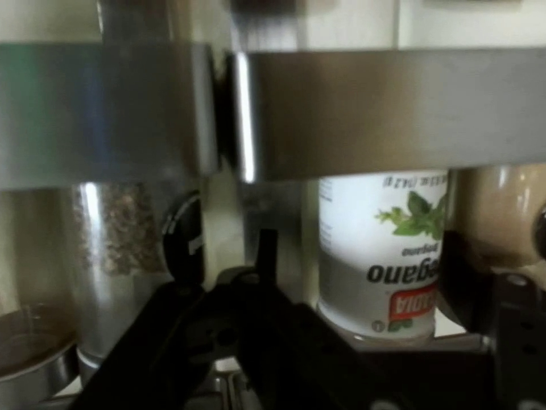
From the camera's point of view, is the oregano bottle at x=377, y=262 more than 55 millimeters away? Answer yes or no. yes
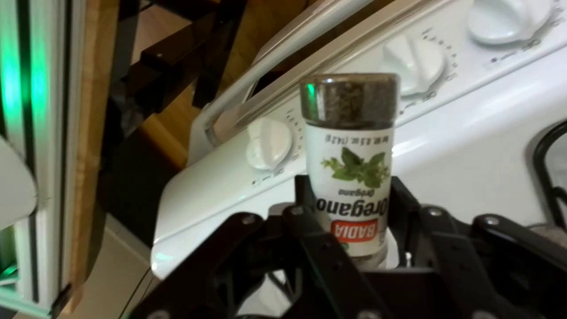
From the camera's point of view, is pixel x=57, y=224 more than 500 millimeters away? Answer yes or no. no
